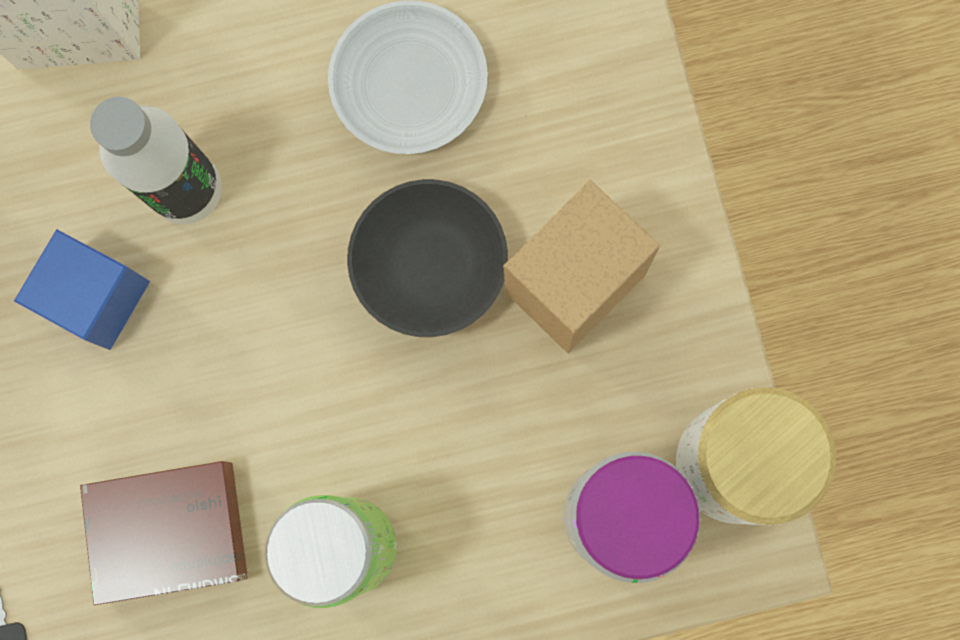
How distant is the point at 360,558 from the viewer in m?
0.67

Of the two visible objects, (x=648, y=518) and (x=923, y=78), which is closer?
(x=648, y=518)

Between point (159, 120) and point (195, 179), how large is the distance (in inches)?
2.31

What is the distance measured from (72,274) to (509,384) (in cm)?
27.6

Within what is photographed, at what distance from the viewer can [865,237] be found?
1602 millimetres

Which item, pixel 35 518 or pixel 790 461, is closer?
pixel 790 461

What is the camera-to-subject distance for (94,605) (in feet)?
2.51

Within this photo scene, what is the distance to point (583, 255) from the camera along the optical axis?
0.72 m

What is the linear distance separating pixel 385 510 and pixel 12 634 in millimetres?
242

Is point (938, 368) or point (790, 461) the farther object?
point (938, 368)

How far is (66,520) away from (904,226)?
1154 millimetres

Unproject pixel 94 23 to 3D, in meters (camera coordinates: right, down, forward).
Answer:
(-0.236, -0.181, 0.781)

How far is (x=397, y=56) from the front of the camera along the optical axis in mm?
835

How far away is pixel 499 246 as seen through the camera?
79.1 cm

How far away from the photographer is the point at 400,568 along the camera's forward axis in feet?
2.59

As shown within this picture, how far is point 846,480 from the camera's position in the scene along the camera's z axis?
155.8 cm

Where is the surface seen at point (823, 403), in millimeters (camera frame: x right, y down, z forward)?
(424, 103, 1573)
